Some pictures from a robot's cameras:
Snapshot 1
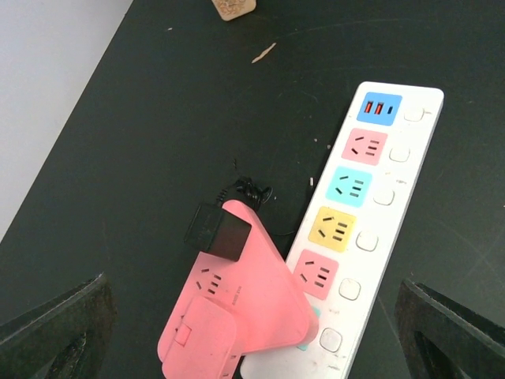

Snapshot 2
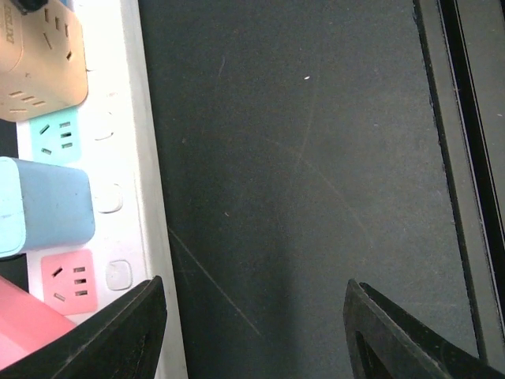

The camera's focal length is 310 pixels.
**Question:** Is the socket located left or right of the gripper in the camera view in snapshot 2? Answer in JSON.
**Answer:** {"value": "left"}

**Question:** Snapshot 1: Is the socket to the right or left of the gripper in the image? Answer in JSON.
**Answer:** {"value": "right"}

